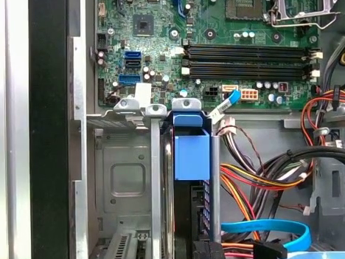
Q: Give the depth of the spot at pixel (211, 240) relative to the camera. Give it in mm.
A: Approximately 174 millimetres.
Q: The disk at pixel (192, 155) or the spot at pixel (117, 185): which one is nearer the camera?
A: The disk at pixel (192, 155) is closer.
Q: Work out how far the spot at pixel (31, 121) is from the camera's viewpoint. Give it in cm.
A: 14.9 centimetres or so.
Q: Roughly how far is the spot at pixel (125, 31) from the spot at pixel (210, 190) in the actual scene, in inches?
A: The distance is about 8.1 inches.
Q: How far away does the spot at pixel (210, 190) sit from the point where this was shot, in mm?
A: That's 178 millimetres.
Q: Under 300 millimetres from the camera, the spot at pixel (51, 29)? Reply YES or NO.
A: YES.
